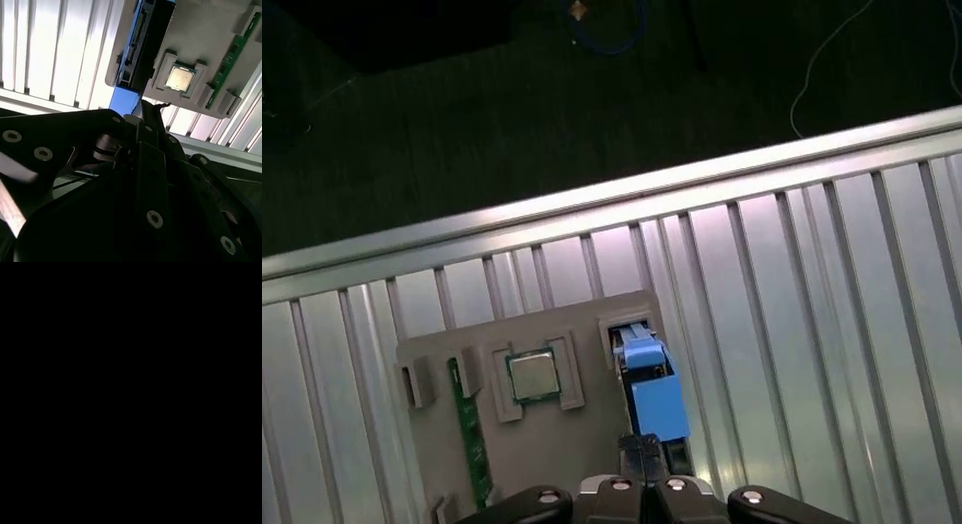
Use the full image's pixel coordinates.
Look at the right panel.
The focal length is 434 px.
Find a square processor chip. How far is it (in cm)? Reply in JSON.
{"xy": [533, 374], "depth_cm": 31.9}
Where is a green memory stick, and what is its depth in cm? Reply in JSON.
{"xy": [470, 435], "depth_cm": 31.3}
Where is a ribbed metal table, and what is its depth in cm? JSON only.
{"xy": [807, 305], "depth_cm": 34.1}
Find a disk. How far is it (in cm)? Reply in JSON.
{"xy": [651, 391], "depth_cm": 18.8}
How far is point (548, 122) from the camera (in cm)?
114.5
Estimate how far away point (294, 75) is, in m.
1.151
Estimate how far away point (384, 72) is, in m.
1.151
